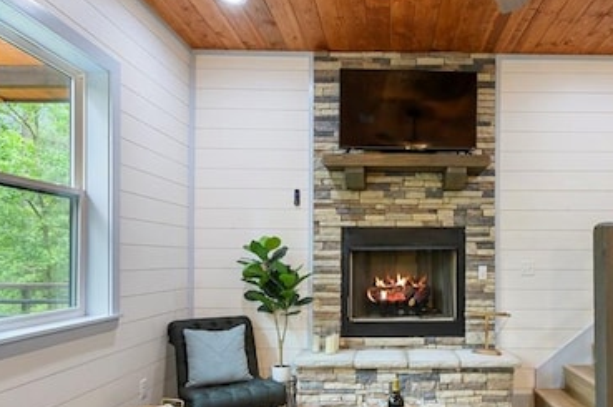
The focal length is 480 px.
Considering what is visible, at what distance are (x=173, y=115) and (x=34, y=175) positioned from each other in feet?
4.81

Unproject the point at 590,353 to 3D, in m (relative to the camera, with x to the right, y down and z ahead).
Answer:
(2.43, 1.27, 3.68)

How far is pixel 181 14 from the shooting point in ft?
12.7

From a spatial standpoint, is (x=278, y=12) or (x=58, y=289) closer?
(x=58, y=289)

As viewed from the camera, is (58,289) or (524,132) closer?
(58,289)

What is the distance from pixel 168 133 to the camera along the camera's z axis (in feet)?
13.3

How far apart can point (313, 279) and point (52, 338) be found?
204cm

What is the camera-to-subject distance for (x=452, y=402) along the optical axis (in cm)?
338

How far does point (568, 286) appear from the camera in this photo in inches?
151

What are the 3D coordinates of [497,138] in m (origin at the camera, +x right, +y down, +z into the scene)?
(1.67, -0.56, 4.08)

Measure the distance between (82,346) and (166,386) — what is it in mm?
1135

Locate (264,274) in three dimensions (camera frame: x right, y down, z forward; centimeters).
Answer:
(-30, 57, 386)

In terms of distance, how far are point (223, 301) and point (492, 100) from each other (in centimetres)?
289

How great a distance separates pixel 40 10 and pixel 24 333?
155 cm

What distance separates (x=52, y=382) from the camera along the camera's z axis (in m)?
2.60

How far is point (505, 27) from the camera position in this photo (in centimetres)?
368

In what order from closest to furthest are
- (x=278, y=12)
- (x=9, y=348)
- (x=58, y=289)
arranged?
1. (x=9, y=348)
2. (x=58, y=289)
3. (x=278, y=12)

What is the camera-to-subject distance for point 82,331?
2.83 m

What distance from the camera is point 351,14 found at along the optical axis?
367 cm

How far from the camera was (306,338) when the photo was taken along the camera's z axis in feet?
13.4

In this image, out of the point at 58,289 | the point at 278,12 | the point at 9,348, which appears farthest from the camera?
the point at 278,12

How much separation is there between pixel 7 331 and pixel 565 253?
389 cm
